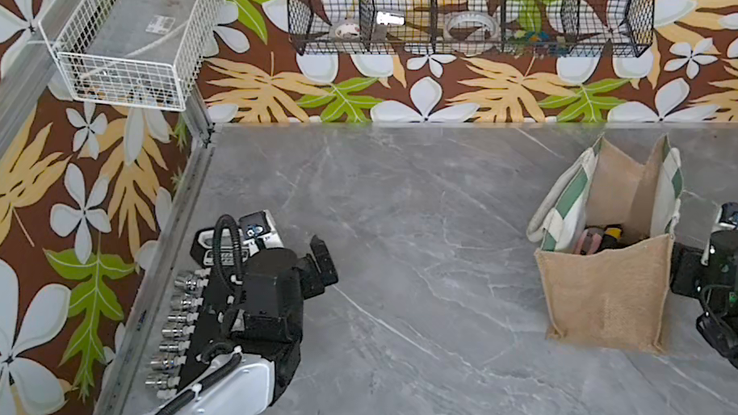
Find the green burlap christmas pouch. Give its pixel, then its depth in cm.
(620, 300), 86.8 cm
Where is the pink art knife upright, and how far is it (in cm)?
(590, 242), 99.7 cm
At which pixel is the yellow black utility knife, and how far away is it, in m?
(611, 236), 1.019 m
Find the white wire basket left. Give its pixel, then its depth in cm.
(136, 27), 86.6 cm
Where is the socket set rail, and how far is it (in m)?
(167, 365), 0.891 m
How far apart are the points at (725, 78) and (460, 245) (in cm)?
62.4
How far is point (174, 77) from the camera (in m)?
0.778
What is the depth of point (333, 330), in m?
0.950
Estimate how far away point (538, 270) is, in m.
0.797
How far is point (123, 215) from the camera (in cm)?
98.2
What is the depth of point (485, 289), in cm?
99.8
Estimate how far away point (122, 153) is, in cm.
98.0
